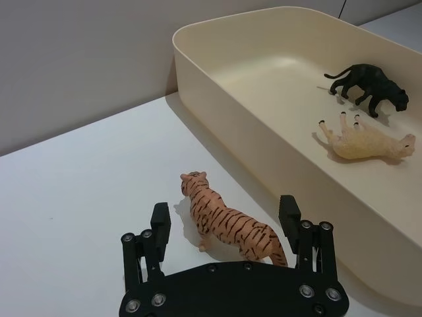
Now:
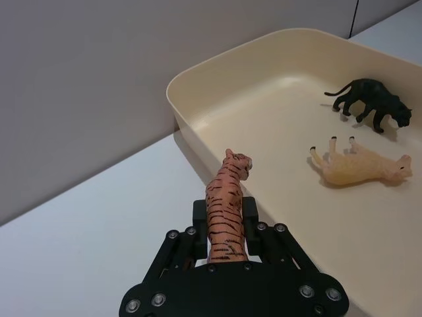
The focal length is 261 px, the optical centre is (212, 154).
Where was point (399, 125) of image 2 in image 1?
[397, 109]
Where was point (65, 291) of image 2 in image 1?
[36, 266]
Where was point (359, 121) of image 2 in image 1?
[357, 104]
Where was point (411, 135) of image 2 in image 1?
[401, 121]
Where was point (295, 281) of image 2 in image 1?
on the gripper
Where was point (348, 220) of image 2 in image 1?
[360, 192]
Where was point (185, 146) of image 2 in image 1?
[181, 111]
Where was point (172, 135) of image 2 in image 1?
[164, 98]
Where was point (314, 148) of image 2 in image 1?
[323, 121]
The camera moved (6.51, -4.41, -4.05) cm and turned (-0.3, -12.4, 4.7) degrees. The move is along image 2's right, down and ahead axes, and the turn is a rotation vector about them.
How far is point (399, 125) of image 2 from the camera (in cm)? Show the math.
Same point in image 1: (397, 109)
Lens distortion: small
Without the rotation = (397, 109) rotated by (0.3, 12.4, -4.7) degrees = (494, 77)
Shift in x = 494 - 399 = 95 px
Pixels from centre = 494 - 212 = 282 px
Depth = (focal length * move right - pixels from centre * move ahead) / shift = (261 * 6.51 - 282 * (-4.05)) / 95 = (1699.11 - (-1142.1)) / 95 = 2841.21 / 95 = 29.9 cm
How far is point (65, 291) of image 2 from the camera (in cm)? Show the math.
Same point in image 1: (36, 266)
Lens distortion: small
Without the rotation = (36, 266) rotated by (0.3, 12.4, -4.7) degrees = (117, 263)
Shift in x = 117 - 65 = 52 px
Pixels from centre = 117 - 212 = -95 px
Depth = (focal length * move right - pixels from centre * move ahead) / shift = (261 * 6.51 - (-95) * (-4.05)) / 52 = (1699.11 - 384.75) / 52 = 1314.36 / 52 = 25.3 cm
